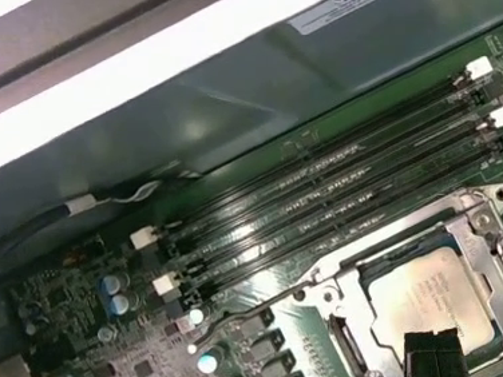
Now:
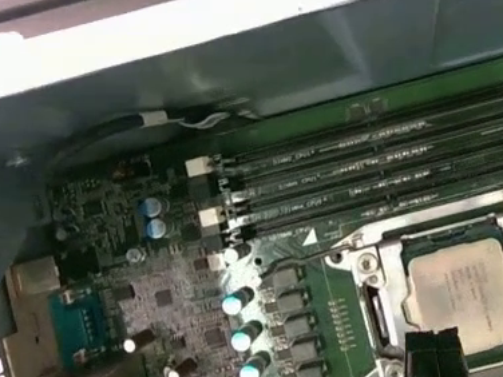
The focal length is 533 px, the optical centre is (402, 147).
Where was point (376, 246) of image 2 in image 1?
[334, 277]
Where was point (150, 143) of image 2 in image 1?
[96, 223]
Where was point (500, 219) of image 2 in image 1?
[449, 226]
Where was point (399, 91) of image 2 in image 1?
[325, 121]
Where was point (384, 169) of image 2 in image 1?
[327, 200]
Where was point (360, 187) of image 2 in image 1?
[308, 223]
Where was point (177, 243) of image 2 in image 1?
[144, 314]
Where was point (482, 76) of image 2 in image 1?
[403, 89]
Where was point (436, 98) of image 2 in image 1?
[363, 120]
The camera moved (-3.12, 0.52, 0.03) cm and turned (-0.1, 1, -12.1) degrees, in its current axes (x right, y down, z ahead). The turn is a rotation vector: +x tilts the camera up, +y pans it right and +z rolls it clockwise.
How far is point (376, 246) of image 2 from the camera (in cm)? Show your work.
Same point in image 1: (334, 277)
Lens distortion: small
With the camera's turn undone = (334, 277) rotated by (0.1, -1, 12.1) degrees = (299, 258)
Disparity in x = 299 − 376 = -77 px
Pixels from centre = 299 − 402 = -103 px
Depth = (focal length × move right − pixels from centre × move ahead) ÷ disparity = (533 × (-3.12) − (-103) × 0.03) ÷ (-77) = (-1662.96 − (-3.09)) ÷ (-77) = -1659.87 ÷ (-77) = 21.6 cm
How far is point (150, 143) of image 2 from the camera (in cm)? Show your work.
Same point in image 1: (96, 223)
Lens distortion: small
With the camera's turn undone = (96, 223) rotated by (0.1, -1, 12.1) degrees = (74, 155)
Disparity in x = 74 − 150 = -76 px
Pixels from centre = 74 − 402 = -328 px
Depth = (focal length × move right − pixels from centre × move ahead) ÷ disparity = (533 × (-3.12) − (-328) × 0.03) ÷ (-76) = (-1662.96 − (-9.84)) ÷ (-76) = -1653.12 ÷ (-76) = 21.8 cm
